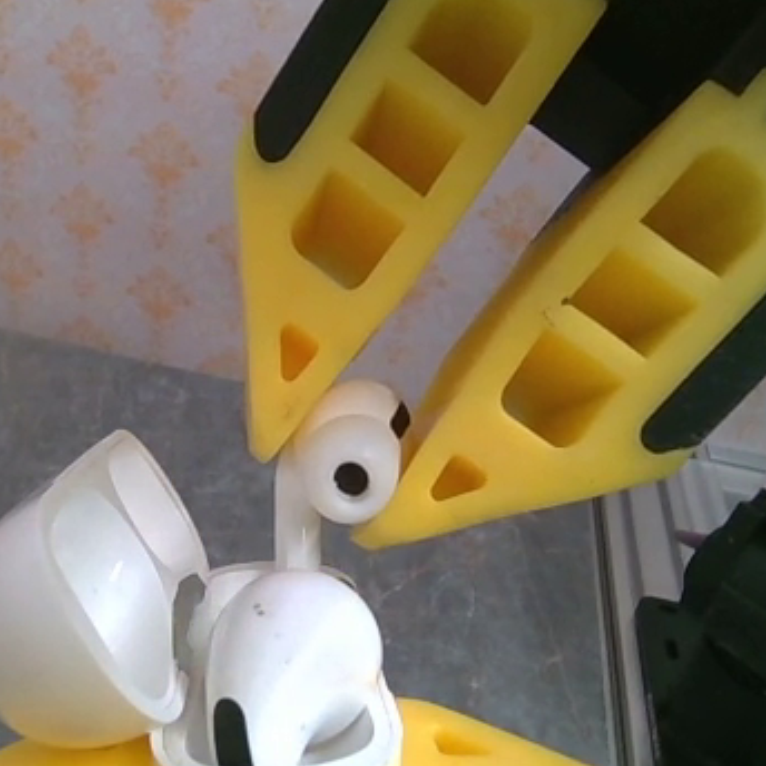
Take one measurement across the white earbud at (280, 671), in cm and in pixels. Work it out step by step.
True size ≈ 1.5 cm
Endpoints: (205, 671), (379, 671)
Apparent size = 379 − 205 = 174 px
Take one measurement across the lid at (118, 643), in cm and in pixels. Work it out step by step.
True size ≈ 2.1 cm
Endpoints: (13, 510), (176, 716)
Apparent size = √((176 − 13)² + (716 − 510)²) = 263 px
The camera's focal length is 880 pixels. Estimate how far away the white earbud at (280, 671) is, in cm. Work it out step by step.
Depth = focal length × true size ÷ apparent size = 880 × 1.5 ÷ 174 = 7.6 cm
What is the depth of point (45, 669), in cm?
6.4
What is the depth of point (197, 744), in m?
0.070
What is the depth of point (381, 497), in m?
0.101
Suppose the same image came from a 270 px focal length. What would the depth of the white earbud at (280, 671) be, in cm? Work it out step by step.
Depth = focal length × true size ÷ apparent size = 270 × 1.5 ÷ 174 = 2.3 cm
